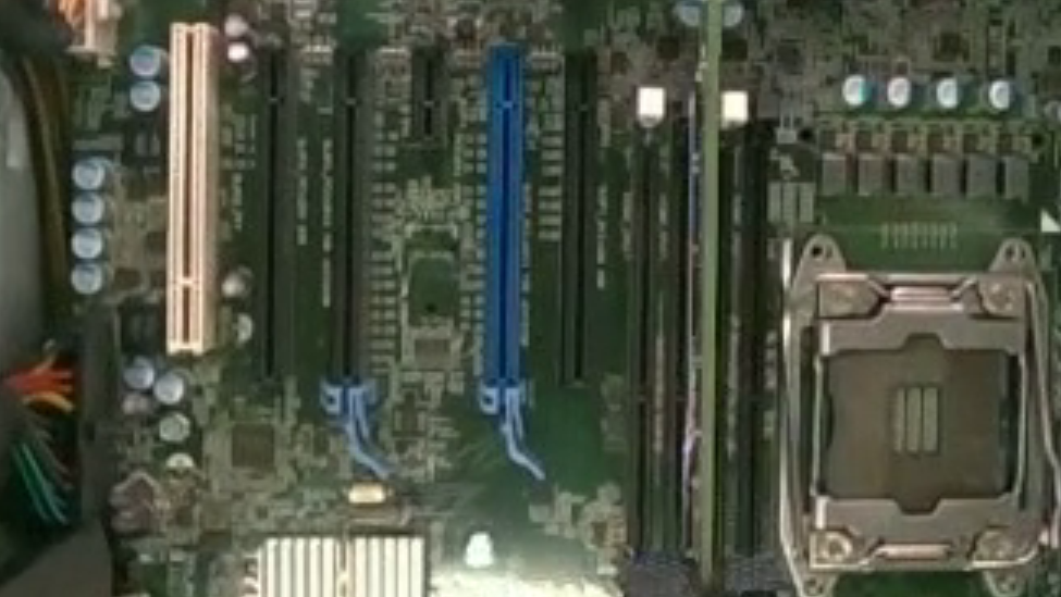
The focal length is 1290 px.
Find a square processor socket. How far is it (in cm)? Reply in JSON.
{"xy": [922, 422], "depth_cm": 36.0}
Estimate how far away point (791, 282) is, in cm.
35.7
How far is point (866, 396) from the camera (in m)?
0.359
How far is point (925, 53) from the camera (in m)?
0.361
